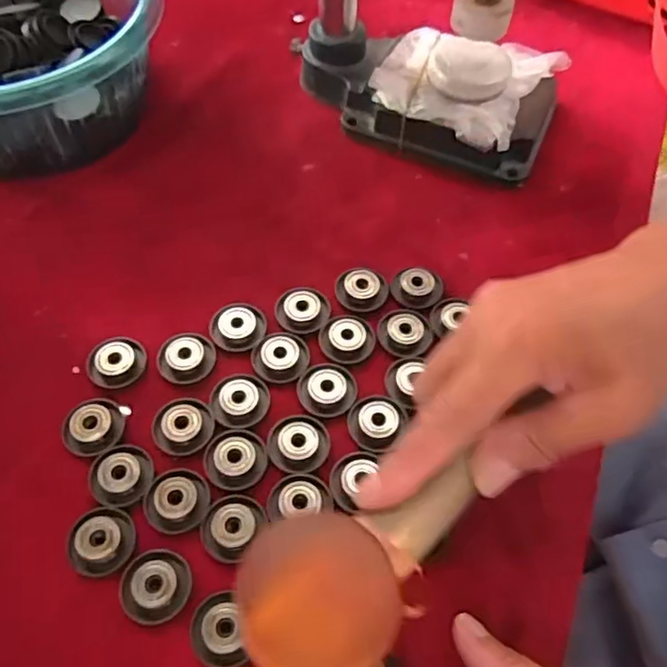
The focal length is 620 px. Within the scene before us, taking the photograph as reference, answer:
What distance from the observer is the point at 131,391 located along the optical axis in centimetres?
36.1

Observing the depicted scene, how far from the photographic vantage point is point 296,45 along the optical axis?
1.651ft

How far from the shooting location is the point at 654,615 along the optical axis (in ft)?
1.203

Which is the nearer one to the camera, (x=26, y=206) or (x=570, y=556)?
(x=570, y=556)

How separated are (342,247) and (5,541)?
25.6 cm

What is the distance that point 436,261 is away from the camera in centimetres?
41.6

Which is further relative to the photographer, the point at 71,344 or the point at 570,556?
the point at 71,344

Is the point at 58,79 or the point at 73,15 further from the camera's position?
the point at 73,15

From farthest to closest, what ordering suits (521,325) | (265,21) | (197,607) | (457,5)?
(265,21), (457,5), (197,607), (521,325)

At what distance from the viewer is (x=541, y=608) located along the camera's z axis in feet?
0.954

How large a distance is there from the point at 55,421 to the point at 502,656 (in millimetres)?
258

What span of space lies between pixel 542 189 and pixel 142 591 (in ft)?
1.200

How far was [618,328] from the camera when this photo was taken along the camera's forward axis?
0.235m

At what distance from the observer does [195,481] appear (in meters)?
0.329

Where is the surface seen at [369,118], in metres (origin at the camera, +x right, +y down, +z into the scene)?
(0.028, -0.164, 0.476)

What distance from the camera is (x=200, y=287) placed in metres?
0.393

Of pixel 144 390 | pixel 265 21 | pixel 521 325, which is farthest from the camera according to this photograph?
pixel 265 21

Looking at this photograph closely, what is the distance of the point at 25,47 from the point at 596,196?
1.396 feet

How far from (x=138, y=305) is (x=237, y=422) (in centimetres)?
10.5

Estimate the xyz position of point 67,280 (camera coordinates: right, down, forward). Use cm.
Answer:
(-16.8, -3.3, 39.4)

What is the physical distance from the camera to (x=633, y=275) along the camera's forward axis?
0.814 ft

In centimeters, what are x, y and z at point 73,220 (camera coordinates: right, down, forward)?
(-17.2, -7.5, 41.5)

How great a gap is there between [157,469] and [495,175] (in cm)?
30.7
